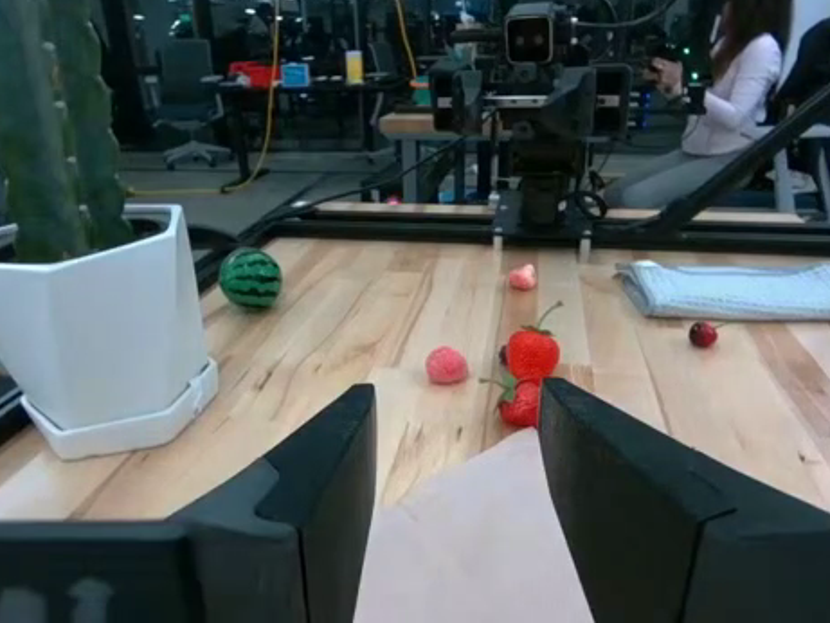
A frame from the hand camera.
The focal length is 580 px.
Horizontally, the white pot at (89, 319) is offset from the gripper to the left.
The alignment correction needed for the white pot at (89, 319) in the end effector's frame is 0.20 meters to the left and 0.07 meters down.
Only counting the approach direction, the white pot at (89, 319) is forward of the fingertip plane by 0.22 meters.
